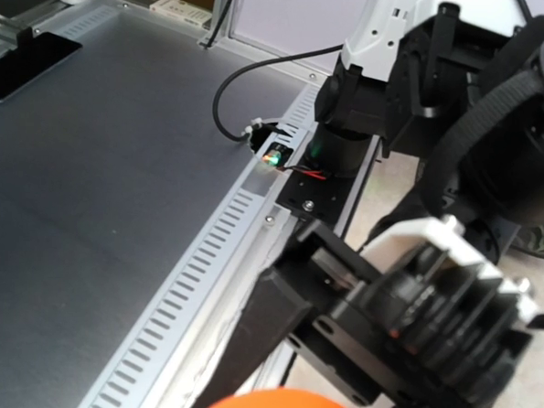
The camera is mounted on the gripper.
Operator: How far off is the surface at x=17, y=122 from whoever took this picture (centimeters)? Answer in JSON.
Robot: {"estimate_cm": 50.1}
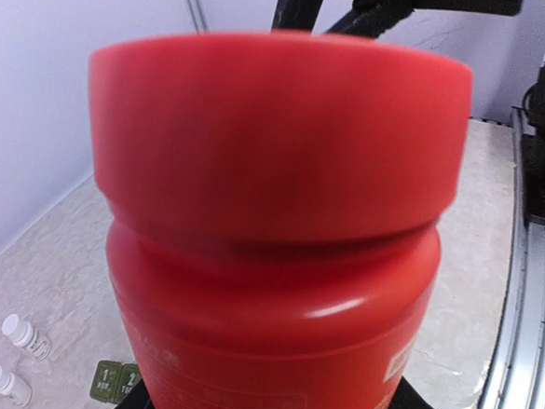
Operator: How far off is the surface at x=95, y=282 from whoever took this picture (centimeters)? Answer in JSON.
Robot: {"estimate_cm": 37.3}
